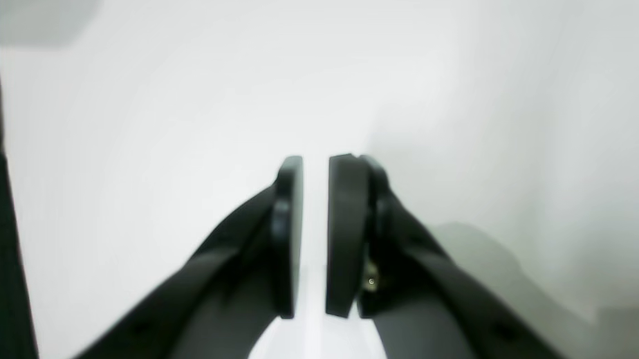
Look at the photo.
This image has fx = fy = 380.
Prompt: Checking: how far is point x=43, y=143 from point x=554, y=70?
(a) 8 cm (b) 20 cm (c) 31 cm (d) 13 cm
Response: (c) 31 cm

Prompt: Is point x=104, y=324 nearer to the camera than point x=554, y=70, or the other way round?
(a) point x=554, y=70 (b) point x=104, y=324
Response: (a) point x=554, y=70

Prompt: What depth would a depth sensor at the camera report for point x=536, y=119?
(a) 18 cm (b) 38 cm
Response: (a) 18 cm

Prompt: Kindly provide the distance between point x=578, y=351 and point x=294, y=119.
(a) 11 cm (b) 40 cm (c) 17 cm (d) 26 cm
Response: (c) 17 cm

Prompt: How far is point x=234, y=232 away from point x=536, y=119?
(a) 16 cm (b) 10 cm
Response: (a) 16 cm

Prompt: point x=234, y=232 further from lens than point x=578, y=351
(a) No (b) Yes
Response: (a) No

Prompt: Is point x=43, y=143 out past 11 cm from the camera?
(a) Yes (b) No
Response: (a) Yes

